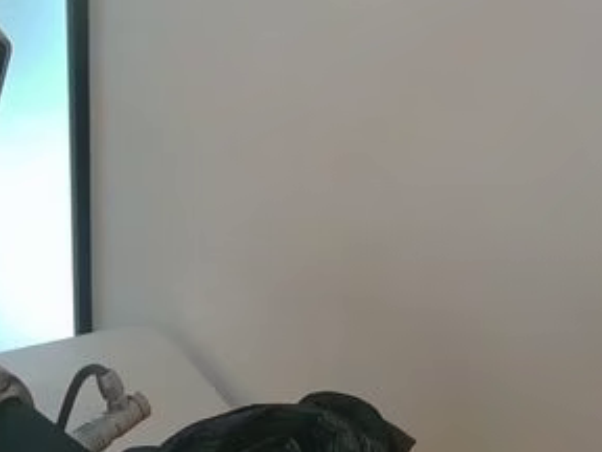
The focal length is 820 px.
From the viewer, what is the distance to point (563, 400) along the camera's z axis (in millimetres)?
367

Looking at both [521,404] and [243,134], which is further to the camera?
[243,134]

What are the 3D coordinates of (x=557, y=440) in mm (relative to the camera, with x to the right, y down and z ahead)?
(115, 97, 373)

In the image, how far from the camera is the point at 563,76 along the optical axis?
34.9 cm

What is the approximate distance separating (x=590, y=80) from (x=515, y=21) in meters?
0.046

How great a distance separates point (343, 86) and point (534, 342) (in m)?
0.179

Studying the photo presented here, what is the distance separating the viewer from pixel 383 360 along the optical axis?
1.563 feet

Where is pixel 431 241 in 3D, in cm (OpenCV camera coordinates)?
(6.5, 0.9, 42.7)

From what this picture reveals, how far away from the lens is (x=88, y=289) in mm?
864

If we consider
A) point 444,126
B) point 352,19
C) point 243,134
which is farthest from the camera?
point 243,134

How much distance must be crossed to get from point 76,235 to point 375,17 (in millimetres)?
481

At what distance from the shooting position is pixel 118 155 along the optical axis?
751 millimetres

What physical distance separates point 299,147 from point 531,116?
0.591 feet

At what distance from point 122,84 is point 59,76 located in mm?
69

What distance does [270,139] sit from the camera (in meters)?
0.541

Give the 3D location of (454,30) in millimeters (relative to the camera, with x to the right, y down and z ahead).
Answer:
(69, -88, 396)

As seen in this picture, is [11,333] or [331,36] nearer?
[331,36]

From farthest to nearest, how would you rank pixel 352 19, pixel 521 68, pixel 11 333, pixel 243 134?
pixel 11 333 > pixel 243 134 > pixel 352 19 > pixel 521 68

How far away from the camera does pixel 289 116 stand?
1.711ft

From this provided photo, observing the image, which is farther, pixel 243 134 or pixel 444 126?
pixel 243 134

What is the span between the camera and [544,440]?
0.379 meters

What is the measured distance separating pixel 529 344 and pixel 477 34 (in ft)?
0.461

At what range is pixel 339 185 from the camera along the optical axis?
487mm
